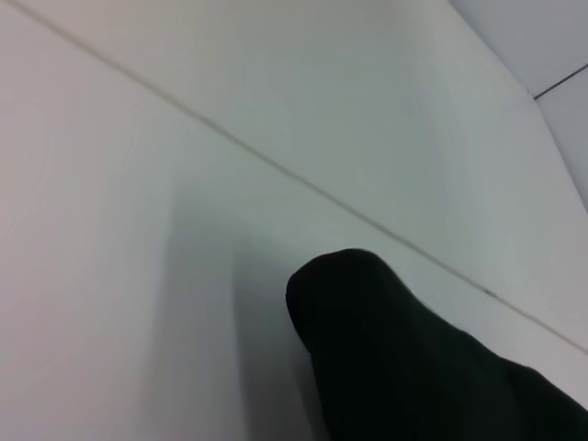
* **3D distance between the surface at x=275, y=122 and the surface at x=277, y=396:** 169 millimeters
* **the surface at x=349, y=60 camera range:** 471 millimeters
* **nearer item, the surface at x=106, y=279 vs the surface at x=277, y=396:** the surface at x=106, y=279
* **real distance the surface at x=121, y=262 to the surface at x=566, y=172:** 856 millimeters
* **range offset the surface at x=275, y=122 behind the surface at x=65, y=68:** 100 millimeters
* **the surface at x=566, y=172 vs the surface at x=121, y=262 closest:** the surface at x=121, y=262
